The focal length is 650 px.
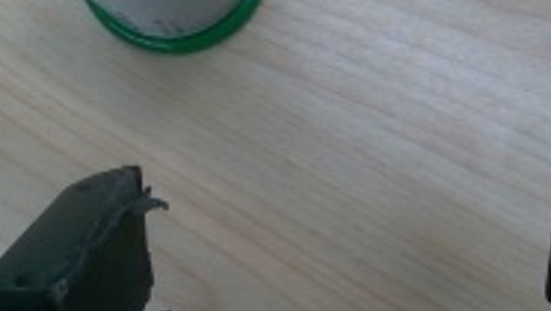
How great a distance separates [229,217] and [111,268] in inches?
1.95

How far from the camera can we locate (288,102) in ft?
0.428

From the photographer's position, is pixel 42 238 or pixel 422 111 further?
pixel 422 111

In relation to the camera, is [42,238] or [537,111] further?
[537,111]

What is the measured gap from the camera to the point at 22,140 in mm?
132

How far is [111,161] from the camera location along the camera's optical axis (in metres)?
0.132

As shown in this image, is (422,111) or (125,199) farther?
(422,111)

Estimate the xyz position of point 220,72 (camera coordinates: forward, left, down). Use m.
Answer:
(0.131, 0.011, -0.017)

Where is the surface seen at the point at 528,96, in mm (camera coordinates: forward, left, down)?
(129, -51, -12)

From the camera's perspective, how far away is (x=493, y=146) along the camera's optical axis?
0.422 ft

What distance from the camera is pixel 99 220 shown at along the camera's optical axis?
8.2 cm

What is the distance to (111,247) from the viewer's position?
82 mm

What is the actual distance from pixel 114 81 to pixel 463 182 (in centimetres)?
7.3

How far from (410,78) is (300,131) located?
25 millimetres

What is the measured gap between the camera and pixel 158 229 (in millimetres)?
130

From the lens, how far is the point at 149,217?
131mm

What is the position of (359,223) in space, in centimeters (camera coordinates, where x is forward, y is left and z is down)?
(12.9, -1.7, 1.4)

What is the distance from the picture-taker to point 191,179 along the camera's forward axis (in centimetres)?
13.1

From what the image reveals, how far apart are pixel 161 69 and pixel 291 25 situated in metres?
0.028

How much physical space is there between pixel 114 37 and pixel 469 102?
0.073 metres
